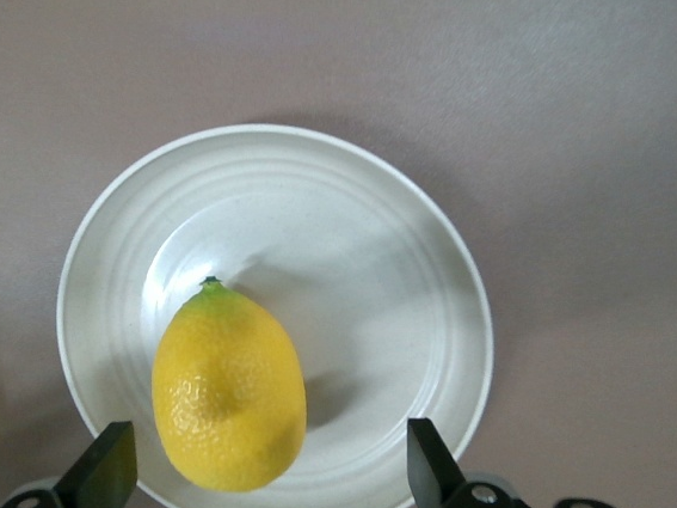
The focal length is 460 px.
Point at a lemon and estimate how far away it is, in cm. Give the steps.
Location: (226, 375)
Edges: (229, 289), (229, 490)
Size in the image = 490 - 289 = 201 px
True size: about 8.1 cm
Depth = focal length * true size / size in the image = 460 * 8.1 / 201 = 18.5 cm
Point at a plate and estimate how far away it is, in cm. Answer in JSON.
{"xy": [306, 222], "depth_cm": 21.4}
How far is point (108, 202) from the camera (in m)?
0.209
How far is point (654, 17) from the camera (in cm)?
18.3
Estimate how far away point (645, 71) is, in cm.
18.8
